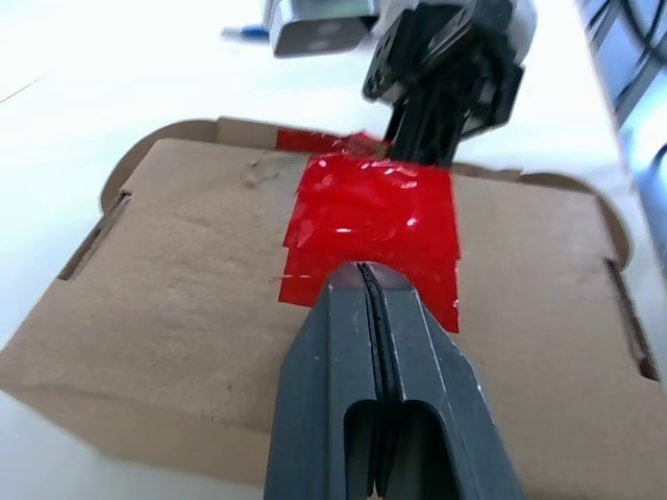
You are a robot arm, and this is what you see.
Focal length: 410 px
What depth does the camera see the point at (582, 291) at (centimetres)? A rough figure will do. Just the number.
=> 10
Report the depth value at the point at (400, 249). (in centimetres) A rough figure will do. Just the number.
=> 12
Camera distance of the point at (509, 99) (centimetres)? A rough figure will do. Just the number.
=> 15
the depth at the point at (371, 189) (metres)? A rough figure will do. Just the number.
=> 0.11
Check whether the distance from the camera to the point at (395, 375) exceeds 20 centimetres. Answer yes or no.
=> No.
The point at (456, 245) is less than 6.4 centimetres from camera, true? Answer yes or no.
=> No.
